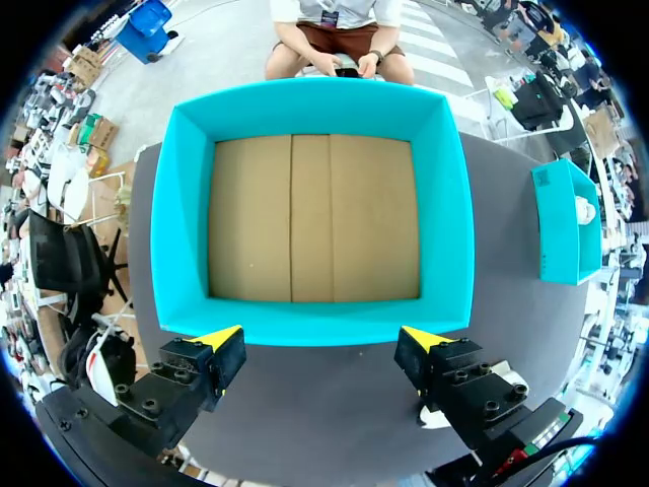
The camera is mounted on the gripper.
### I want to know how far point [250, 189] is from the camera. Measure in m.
0.330 m.

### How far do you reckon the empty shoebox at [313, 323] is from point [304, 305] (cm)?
6.9 cm.

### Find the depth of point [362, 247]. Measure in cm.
33.3 cm.

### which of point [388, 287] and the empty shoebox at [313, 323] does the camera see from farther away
Point [388, 287].

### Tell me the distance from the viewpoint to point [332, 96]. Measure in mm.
229 mm.

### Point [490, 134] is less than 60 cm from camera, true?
Nope.

